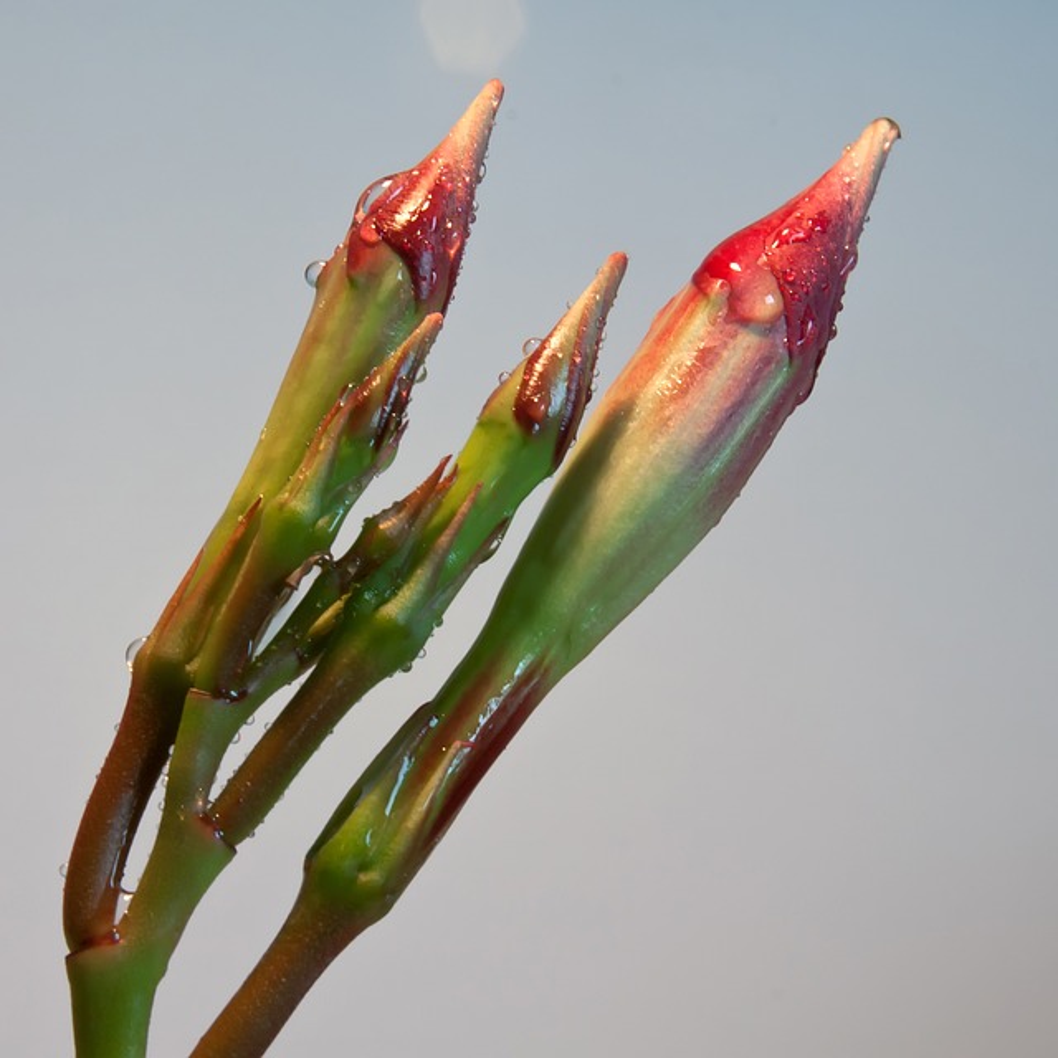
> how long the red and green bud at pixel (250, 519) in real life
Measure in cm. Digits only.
5.2
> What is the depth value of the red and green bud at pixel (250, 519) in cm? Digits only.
11.1
